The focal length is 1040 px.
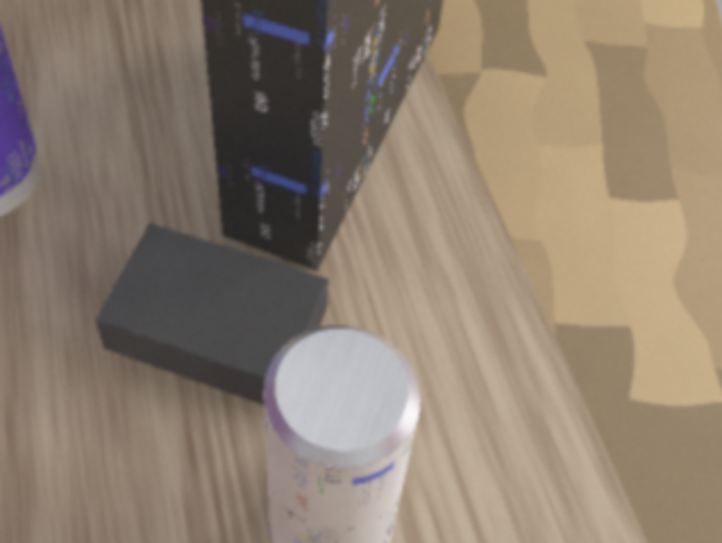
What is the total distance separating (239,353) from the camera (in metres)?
0.481

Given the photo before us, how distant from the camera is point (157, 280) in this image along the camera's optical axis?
0.500 metres

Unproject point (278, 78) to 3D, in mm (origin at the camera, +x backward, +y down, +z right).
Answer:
(-430, -81, -35)

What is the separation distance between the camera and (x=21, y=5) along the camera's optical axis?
63.9 centimetres

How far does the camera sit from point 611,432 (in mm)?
507

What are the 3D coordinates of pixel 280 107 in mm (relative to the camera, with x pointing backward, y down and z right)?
(-445, -71, -35)

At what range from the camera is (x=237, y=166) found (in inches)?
19.42

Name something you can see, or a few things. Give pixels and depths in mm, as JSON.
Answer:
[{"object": "can", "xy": [337, 448], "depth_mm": 348}]

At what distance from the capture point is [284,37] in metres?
0.408

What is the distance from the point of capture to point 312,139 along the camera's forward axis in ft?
1.492

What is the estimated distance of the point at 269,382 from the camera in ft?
1.185
